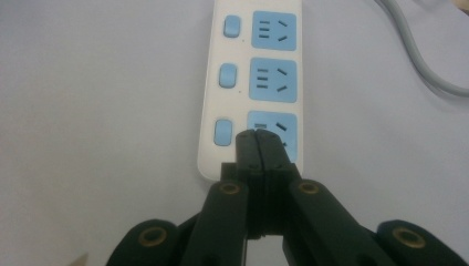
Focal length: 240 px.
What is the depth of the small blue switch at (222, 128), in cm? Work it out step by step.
Real span ≈ 1.8 cm
Edge pixels: (222, 119), (222, 145)
Span in pixels = 145 − 119 = 26 px
Depth = focal length × real span / span in pixels = 240 × 1.8 / 26 = 16.6 cm
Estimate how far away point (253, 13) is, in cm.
19.1
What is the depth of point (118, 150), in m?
0.186
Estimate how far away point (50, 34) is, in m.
0.210
